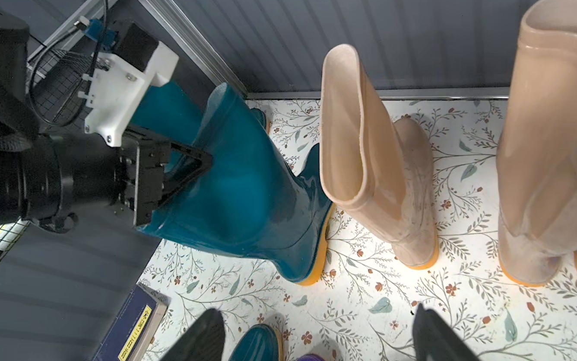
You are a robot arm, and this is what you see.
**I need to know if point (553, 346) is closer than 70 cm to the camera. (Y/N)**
Y

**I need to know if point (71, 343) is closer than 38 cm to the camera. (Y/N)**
N

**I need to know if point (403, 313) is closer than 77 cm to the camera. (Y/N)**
Y

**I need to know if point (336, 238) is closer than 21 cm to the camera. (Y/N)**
N

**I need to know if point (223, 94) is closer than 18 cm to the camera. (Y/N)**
N

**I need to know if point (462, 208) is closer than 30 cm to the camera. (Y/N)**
N

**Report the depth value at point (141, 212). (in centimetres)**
24.2 cm

